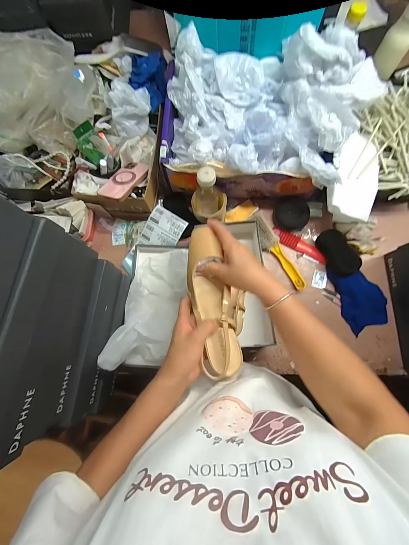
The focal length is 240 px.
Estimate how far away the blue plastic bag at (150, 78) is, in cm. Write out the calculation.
Edge pixels: (151, 53), (152, 112)
Physical size parallel to the image plane ≈ 15.5 cm
Apparent size = sqrt((152 - 151)^2 + (112 - 53)^2) = 59 px
Depth = focal length * physical size / apparent size = 240 * 15.5 / 59 = 63.1 cm
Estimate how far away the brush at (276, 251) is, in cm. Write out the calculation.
Edge pixels: (253, 215), (299, 291)
Physical size parallel to the image plane ≈ 23.3 cm
Apparent size = sqrt((299 - 253)^2 + (291 - 215)^2) = 89 px
Depth = focal length * physical size / apparent size = 240 * 23.3 / 89 = 62.8 cm
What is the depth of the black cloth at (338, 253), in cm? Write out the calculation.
Edge pixels: (327, 229), (349, 275)
Physical size parallel to the image plane ≈ 13.2 cm
Apparent size = sqrt((349 - 327)^2 + (275 - 229)^2) = 51 px
Depth = focal length * physical size / apparent size = 240 * 13.2 / 51 = 62.1 cm
